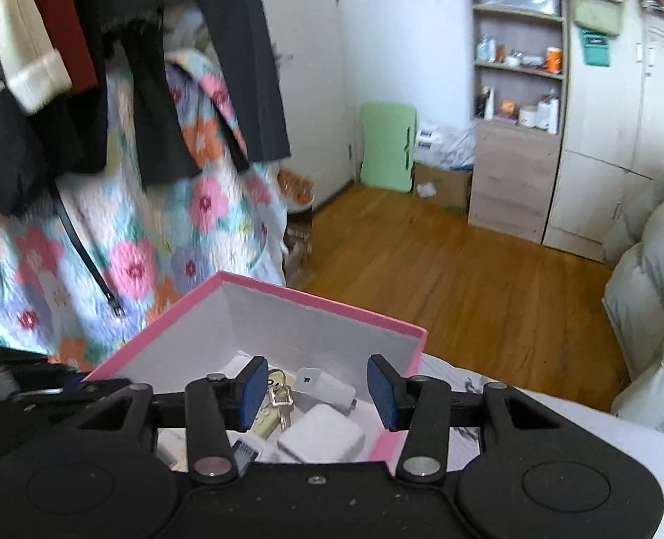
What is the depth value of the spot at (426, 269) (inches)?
Looks like 63.2 in.
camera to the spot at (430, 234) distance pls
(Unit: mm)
It's 1868 mm away.
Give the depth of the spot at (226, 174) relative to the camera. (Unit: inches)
Estimated at 40.3 in.
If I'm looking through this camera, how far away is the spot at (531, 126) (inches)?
59.0 in.
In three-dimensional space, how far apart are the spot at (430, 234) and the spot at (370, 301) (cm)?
It's about 64.7 cm.
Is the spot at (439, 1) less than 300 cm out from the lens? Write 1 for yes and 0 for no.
1
